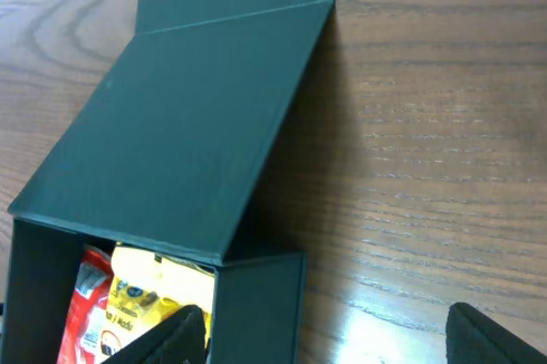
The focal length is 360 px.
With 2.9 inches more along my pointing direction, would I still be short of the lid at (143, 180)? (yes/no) Yes
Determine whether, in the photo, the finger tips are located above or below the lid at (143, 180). Below
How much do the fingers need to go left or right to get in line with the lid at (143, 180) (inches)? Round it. Left 4 inches
